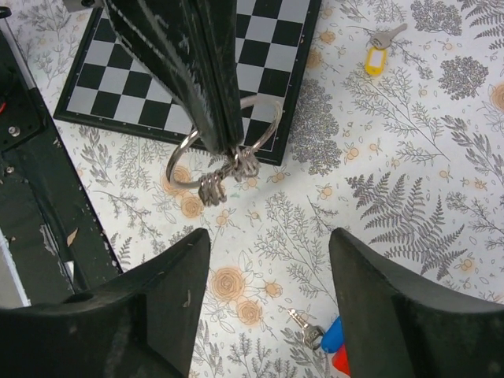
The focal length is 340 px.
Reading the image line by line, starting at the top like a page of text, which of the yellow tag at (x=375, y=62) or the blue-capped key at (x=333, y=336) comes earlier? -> The yellow tag
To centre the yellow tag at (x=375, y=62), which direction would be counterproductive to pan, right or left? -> Left
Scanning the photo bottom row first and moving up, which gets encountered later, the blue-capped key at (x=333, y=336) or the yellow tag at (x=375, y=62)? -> The yellow tag
